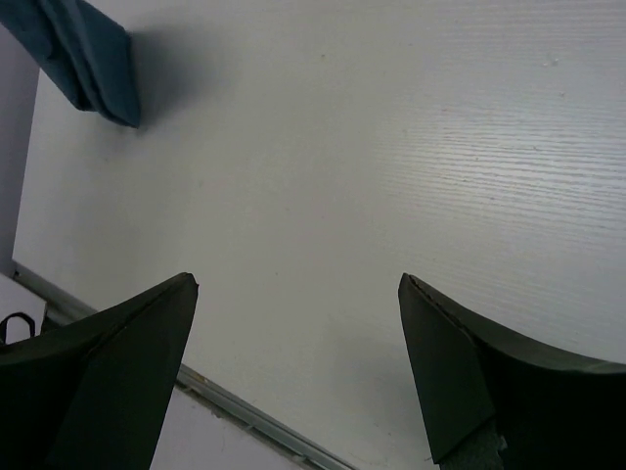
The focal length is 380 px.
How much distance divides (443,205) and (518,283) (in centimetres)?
7.5

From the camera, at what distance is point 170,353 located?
0.410 ft

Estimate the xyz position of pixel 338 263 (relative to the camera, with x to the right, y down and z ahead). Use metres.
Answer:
(0.022, 0.020, 0.330)

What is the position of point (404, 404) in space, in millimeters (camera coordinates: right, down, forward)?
(70, 126, 294)

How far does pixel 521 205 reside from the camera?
0.844ft

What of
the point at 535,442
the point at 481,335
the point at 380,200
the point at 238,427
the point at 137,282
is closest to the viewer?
the point at 535,442

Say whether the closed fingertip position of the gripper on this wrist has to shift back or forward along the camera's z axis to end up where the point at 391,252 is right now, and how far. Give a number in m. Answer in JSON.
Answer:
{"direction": "forward", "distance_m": 0.155}

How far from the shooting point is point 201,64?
43.3 cm

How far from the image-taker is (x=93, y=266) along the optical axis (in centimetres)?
53.7

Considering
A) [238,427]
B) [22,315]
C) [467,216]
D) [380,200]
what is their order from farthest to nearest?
[22,315], [238,427], [380,200], [467,216]

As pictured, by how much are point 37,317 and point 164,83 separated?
428 mm

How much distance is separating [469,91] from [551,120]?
2.32 inches

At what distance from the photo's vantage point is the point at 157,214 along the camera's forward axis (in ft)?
1.521

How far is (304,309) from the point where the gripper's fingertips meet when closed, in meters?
0.202

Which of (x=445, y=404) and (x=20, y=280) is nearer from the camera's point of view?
(x=445, y=404)

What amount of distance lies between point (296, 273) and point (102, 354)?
0.270 m

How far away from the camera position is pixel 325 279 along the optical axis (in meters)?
0.336

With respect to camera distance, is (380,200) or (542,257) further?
(380,200)

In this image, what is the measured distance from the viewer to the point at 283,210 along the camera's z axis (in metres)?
0.364

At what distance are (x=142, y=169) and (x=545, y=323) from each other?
1.517 feet

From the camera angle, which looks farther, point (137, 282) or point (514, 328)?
point (137, 282)

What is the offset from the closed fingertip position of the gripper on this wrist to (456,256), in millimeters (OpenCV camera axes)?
(110, -6, 129)

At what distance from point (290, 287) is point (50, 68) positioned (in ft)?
1.188

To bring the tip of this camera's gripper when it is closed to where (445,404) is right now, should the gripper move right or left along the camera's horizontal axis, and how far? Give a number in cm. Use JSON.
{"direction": "right", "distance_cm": 4.1}

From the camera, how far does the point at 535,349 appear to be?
0.261 ft

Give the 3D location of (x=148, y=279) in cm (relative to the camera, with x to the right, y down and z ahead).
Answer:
(-20.2, 4.7, 46.6)

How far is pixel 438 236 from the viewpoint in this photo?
0.286 meters
